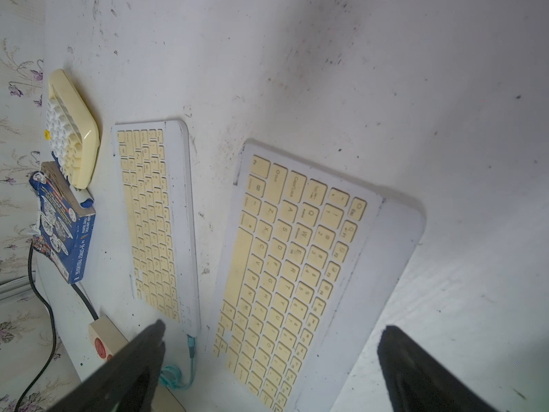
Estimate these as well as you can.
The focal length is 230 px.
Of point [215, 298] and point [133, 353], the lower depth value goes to point [133, 353].
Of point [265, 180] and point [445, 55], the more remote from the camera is point [265, 180].
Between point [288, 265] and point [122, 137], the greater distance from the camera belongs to point [122, 137].
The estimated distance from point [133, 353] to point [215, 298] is 19.7 centimeters.
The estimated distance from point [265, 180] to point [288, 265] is 7.3 centimeters.
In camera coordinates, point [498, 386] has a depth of 14.9 centimeters.
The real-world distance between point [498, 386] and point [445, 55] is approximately 18.9 centimeters.
